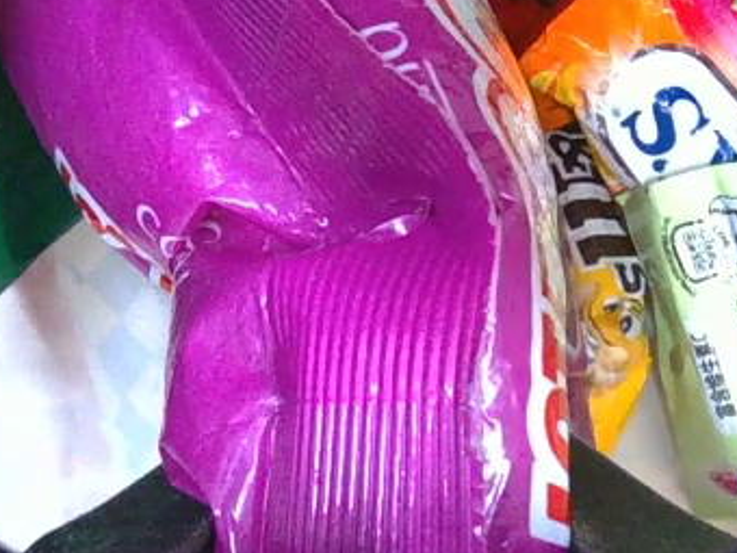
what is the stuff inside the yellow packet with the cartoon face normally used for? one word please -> eating
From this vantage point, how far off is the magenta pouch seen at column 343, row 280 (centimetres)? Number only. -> 8.3
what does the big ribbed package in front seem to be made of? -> shiny plastic film
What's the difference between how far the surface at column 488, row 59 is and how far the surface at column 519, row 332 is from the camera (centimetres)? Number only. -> 2.5
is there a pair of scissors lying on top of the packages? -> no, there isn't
